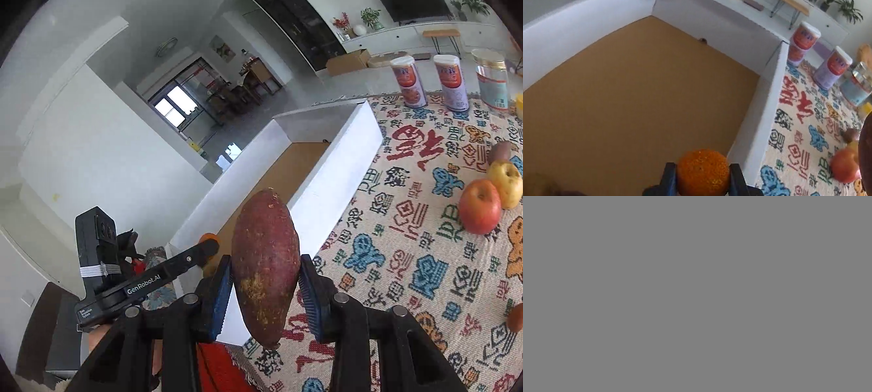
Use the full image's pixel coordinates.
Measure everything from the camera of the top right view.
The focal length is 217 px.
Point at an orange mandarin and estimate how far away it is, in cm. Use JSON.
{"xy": [703, 176], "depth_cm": 10.8}
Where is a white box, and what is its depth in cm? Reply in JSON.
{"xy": [770, 88], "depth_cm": 26.4}
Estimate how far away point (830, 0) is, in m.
2.141
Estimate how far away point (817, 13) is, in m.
2.247
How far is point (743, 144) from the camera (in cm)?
23.2
